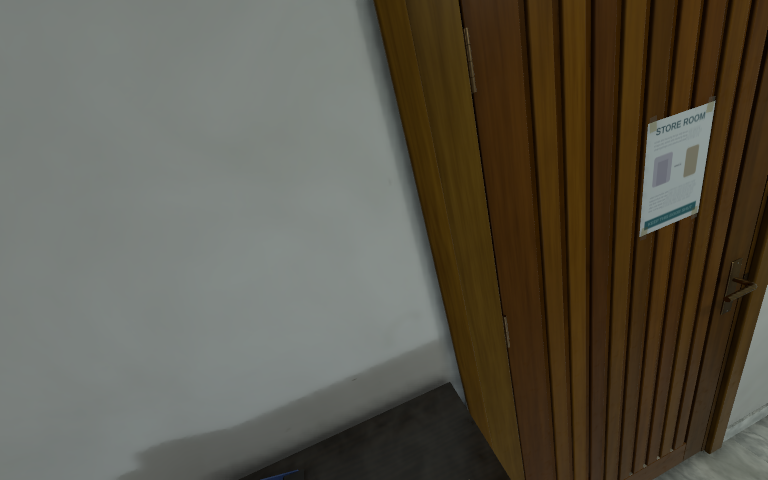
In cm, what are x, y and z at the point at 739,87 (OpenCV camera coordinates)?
(90.6, -38.9, 69.6)

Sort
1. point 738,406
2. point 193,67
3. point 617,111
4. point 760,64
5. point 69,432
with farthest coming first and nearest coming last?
1. point 738,406
2. point 760,64
3. point 617,111
4. point 69,432
5. point 193,67

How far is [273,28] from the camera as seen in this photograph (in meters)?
0.416

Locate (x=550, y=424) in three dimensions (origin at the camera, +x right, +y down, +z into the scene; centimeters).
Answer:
(56.9, 63.0, 93.2)

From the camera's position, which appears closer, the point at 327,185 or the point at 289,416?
the point at 327,185

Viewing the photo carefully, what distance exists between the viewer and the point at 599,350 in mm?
865

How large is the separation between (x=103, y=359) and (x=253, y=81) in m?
0.558

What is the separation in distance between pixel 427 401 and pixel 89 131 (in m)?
0.819

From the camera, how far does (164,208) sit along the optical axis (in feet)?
1.471

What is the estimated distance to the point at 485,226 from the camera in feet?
1.968

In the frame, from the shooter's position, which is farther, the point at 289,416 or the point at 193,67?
the point at 289,416

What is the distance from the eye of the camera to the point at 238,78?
423 mm

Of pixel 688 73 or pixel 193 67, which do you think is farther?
pixel 688 73

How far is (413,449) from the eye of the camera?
22.93 inches

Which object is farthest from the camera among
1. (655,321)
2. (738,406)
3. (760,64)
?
(738,406)

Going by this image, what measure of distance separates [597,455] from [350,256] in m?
1.306

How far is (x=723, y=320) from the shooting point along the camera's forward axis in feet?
3.297

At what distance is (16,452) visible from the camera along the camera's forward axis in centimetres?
50.2

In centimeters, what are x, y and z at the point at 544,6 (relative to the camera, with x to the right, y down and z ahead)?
(29.9, -43.6, 50.9)

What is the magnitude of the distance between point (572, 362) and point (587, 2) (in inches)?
36.30

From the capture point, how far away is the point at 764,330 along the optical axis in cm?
111.0

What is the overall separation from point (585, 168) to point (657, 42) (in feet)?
0.954

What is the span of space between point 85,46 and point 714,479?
8.036 ft
